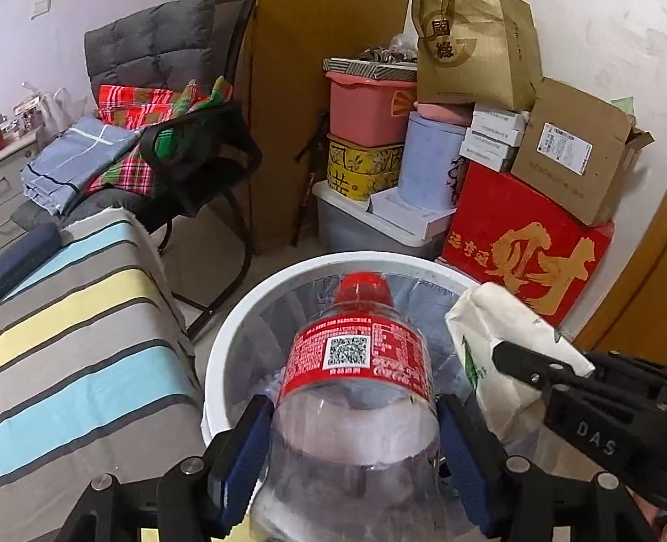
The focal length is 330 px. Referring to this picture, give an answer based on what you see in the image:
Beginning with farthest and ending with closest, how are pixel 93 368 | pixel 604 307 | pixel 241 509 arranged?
pixel 604 307
pixel 93 368
pixel 241 509

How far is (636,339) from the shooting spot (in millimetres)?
578

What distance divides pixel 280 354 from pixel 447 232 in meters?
0.738

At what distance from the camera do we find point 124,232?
303mm

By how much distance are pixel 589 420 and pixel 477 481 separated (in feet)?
0.183

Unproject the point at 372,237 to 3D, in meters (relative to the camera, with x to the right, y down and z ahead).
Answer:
(0.110, -0.097, 0.924)

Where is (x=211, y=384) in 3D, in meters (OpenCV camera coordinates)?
(-0.071, 0.063, 0.170)

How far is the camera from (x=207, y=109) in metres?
0.542

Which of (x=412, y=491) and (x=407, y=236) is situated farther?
(x=407, y=236)

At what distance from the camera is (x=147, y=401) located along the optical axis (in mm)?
163

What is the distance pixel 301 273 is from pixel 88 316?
0.182m

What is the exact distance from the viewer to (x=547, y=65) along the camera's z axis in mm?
582

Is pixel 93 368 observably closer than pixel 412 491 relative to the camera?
No

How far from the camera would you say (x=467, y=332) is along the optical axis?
6.86 inches

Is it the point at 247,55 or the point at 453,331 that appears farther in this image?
the point at 247,55

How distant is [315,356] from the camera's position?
3.97 inches

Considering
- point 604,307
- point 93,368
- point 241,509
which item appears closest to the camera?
point 241,509

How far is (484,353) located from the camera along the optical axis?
0.536ft

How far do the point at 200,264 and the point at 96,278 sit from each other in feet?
2.766

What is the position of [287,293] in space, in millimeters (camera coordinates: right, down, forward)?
(-36, 17, 252)

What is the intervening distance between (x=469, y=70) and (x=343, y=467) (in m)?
0.759

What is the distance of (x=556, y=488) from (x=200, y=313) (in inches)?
38.31

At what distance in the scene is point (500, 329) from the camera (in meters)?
0.161
